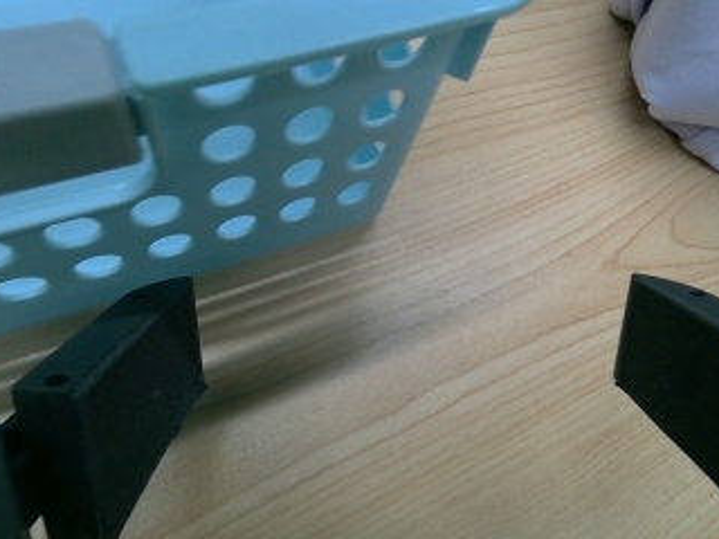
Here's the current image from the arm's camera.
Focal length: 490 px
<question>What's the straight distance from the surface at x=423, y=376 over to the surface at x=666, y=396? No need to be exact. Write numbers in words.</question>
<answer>Fifty-six millimetres</answer>
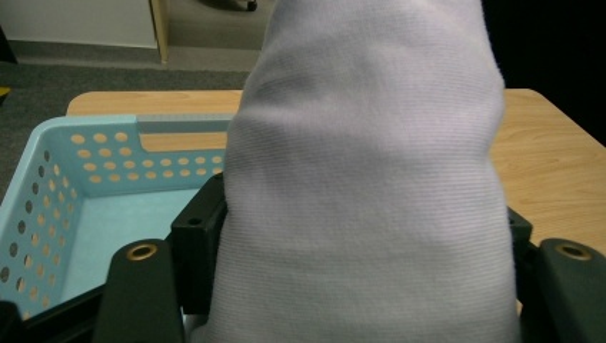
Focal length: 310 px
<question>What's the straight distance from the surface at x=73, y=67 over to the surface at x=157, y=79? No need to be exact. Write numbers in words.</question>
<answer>Three hundred thirty-two millimetres</answer>
